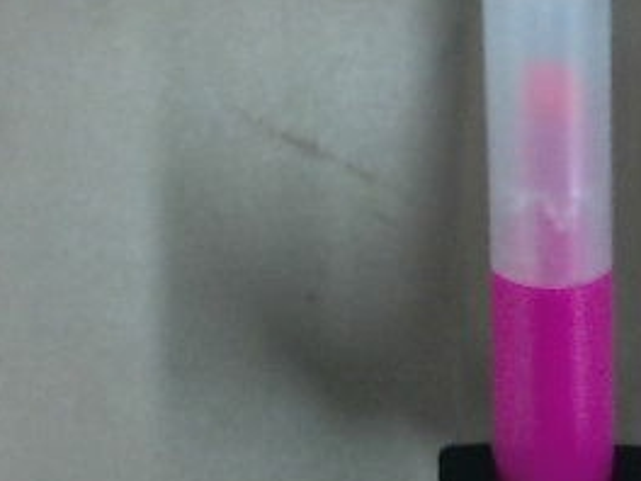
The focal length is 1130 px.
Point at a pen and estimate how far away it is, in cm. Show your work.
Position in the image: (545, 35)
Endpoints: (493, 340), (610, 338)
Apparent size = √((610 - 493)² + (340 - 338)²) = 117 px
Actual size ≈ 1.5 cm
Depth = focal length × actual size / apparent size = 1130 × 1.5 / 117 = 14.5 cm
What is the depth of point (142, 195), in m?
0.158
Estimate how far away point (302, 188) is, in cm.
15.7
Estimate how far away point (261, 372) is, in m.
0.162
